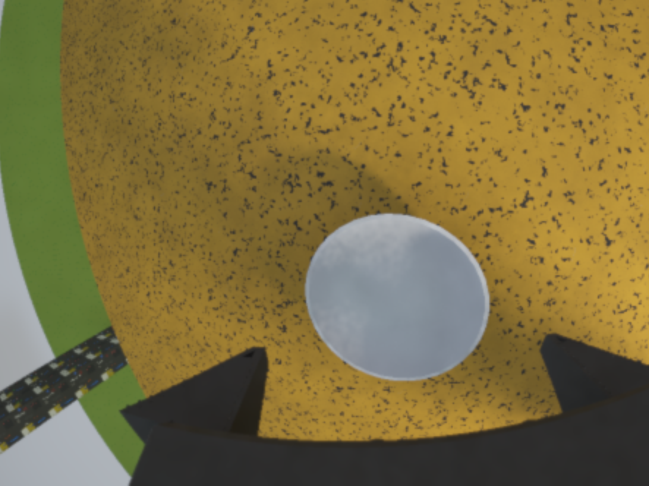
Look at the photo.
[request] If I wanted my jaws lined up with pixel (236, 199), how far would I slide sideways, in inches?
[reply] Probably 5.2 inches to the left.
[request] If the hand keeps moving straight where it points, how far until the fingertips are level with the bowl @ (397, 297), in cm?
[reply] 13.9 centimetres along the approach axis.
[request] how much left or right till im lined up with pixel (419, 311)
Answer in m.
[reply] Best guess: 0.033 metres to the right.
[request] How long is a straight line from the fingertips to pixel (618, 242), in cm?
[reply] The fingertips are 21.1 centimetres from pixel (618, 242).
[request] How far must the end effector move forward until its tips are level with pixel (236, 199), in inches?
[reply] Pixel (236, 199): 8.0 inches.
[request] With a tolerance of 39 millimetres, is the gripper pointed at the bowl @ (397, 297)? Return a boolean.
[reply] false
